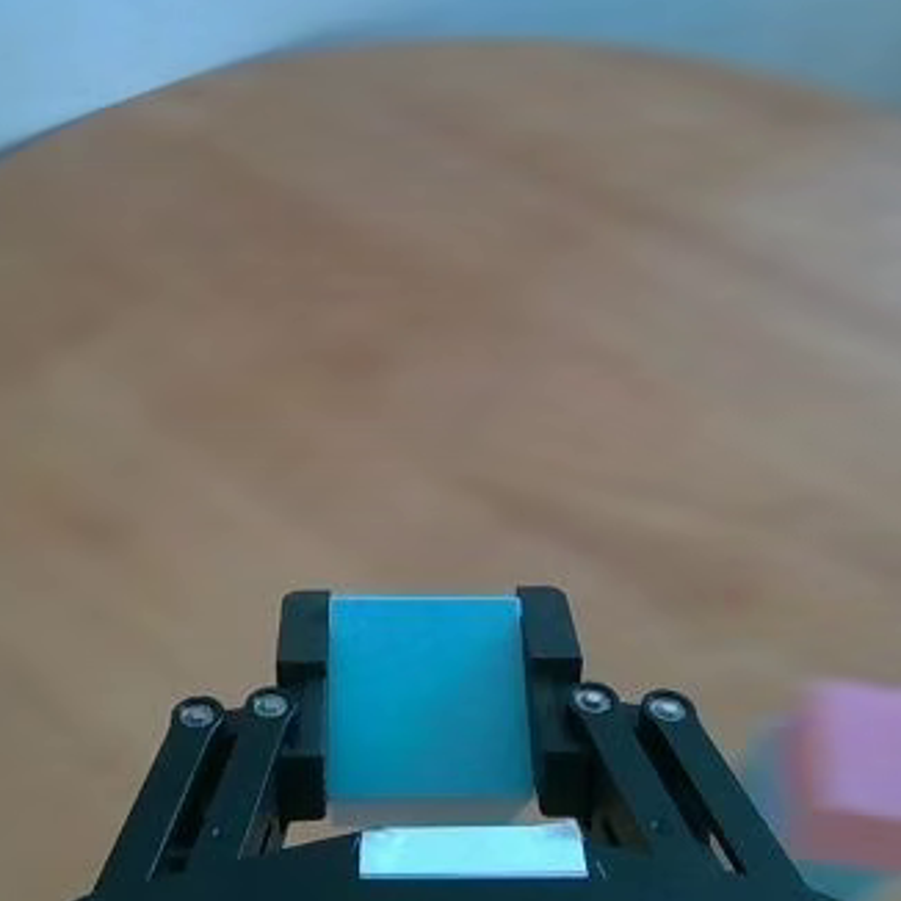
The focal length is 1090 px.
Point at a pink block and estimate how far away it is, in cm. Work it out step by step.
Pixel: (883, 783)
Opposite edges: (884, 689), (884, 869)
Size in the image = 869 - 689 = 180 px
True size ~ 3.8 cm
Depth = focal length * true size / size in the image = 1090 * 3.8 / 180 = 23.0 cm
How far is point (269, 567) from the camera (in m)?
0.336
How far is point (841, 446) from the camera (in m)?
0.373
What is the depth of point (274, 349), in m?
0.401
